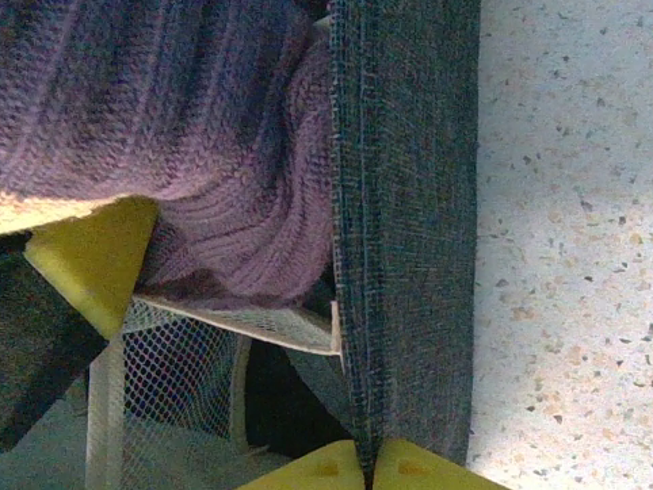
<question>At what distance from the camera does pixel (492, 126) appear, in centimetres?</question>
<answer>17.0 cm</answer>
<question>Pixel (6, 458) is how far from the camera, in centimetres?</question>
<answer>15.1 cm</answer>
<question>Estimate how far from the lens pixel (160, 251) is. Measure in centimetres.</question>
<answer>12.8 cm</answer>
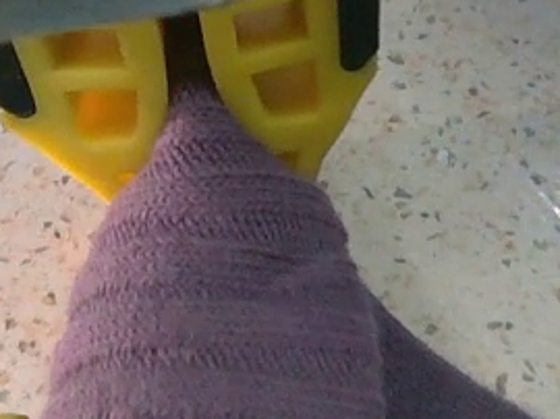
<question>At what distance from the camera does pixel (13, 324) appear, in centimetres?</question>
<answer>17.3 cm</answer>
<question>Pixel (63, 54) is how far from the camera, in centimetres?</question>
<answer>11.5 cm</answer>
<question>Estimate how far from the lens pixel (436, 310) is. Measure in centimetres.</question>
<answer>16.7 cm</answer>
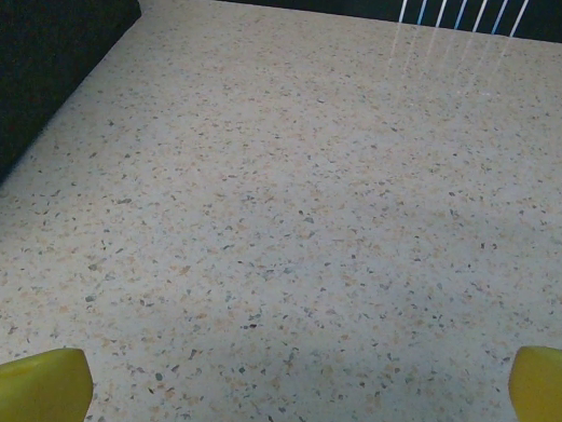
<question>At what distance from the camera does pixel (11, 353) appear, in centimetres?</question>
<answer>17.3 cm</answer>
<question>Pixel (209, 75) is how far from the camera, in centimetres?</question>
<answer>32.9 cm</answer>
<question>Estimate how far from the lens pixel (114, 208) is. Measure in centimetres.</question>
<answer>22.9 cm</answer>
